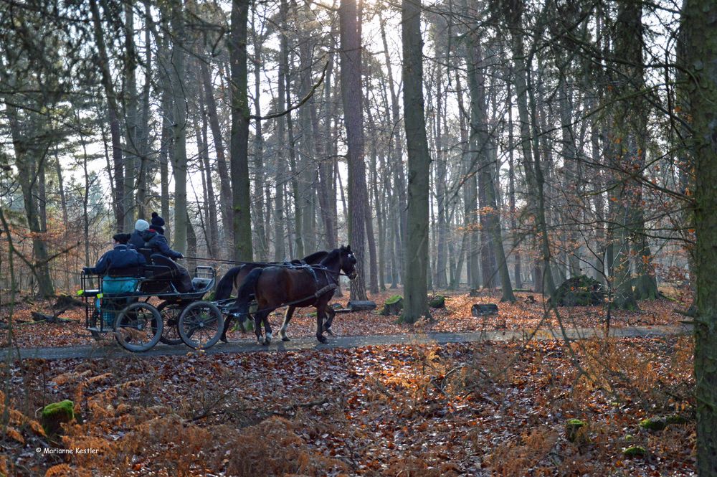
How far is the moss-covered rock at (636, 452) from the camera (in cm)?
696.1
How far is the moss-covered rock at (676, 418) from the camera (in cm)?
744.1
